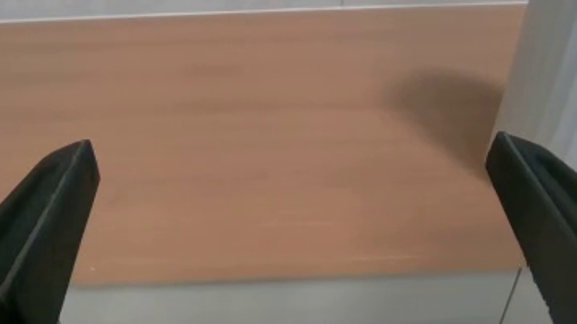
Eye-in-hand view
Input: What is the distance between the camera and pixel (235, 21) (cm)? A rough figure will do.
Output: About 86 centimetres.
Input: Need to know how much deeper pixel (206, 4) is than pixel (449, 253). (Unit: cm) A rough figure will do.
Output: I'd say 48 centimetres.
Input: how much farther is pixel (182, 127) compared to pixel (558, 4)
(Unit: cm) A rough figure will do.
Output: Roughly 17 centimetres farther from the camera.
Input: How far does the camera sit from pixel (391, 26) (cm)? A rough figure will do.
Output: 85 centimetres from the camera.
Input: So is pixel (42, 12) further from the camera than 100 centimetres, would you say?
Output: No.
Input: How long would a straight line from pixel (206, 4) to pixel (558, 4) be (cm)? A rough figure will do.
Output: approx 62 centimetres
